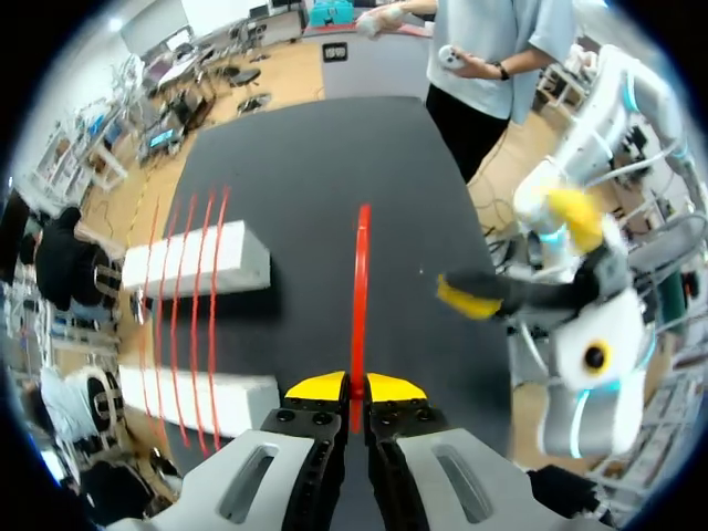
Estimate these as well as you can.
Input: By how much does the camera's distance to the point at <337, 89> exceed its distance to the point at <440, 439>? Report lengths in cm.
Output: 119.7 centimeters
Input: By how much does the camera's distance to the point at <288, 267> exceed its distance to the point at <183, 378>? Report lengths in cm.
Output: 14.8 centimeters
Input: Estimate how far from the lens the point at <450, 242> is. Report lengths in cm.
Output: 39.7 centimeters
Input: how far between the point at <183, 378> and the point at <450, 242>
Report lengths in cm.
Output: 48.5 centimeters
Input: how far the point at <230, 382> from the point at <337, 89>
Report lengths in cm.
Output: 173.2 centimeters
